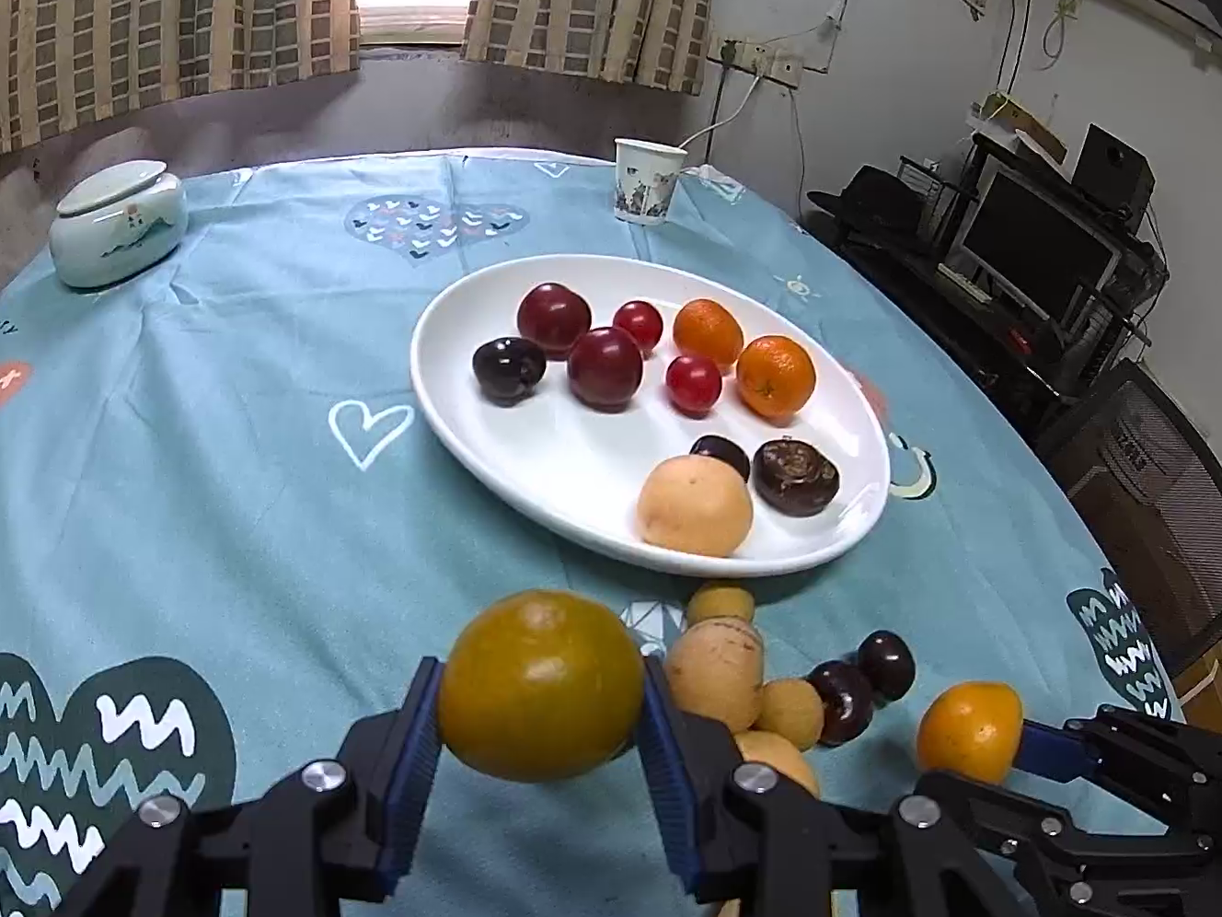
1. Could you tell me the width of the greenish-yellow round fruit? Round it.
4 centimetres
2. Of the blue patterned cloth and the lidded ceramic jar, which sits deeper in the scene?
the lidded ceramic jar
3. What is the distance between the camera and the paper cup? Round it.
46 centimetres
